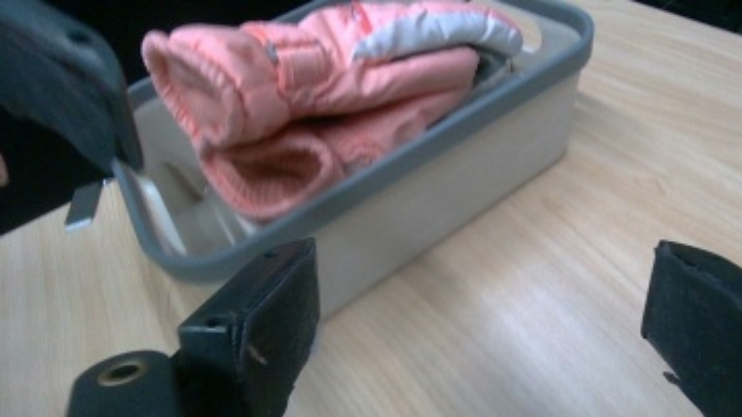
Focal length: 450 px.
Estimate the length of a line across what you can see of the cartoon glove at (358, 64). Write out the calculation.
True span ~ 19.6 cm
Endpoints: (159, 93), (521, 42)
Span in pixels = sqrt((521 - 159)**2 + (93 - 42)**2) = 366 px
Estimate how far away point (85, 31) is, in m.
0.077
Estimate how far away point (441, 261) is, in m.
0.277
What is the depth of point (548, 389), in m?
0.219
